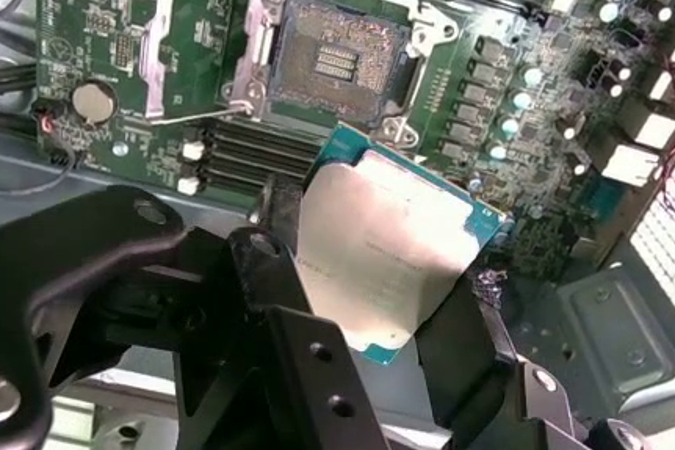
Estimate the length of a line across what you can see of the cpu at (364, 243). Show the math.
Actual span ~ 4.0 cm
Opposite edges: (299, 205), (447, 292)
Span in the image = sqrt((447 - 299)**2 + (292 - 205)**2) = 172 px
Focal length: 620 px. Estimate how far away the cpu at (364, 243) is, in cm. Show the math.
Distance from the camera = focal length * actual span / span in the image = 620 * 4.0 / 172 = 14.4 cm
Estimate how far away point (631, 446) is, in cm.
10.9
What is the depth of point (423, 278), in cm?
14.5
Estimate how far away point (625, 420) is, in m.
0.244
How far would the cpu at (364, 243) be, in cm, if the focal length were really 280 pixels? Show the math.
Distance from the camera = focal length * actual span / span in the image = 280 * 4.0 / 172 = 6.5 cm
